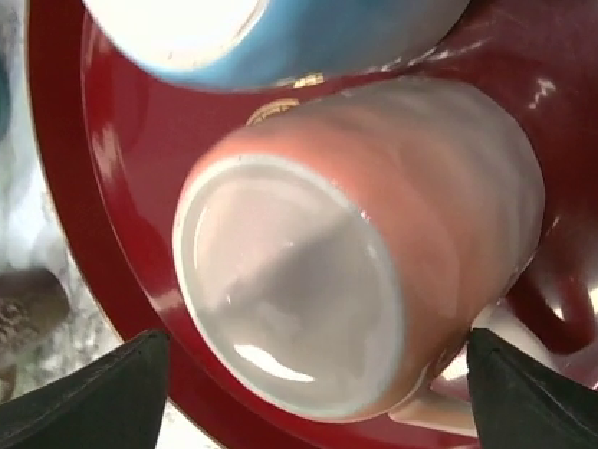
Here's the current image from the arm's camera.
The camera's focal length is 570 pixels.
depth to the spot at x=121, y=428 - 5in
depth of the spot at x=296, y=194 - 5in
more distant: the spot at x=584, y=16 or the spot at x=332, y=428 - The spot at x=332, y=428
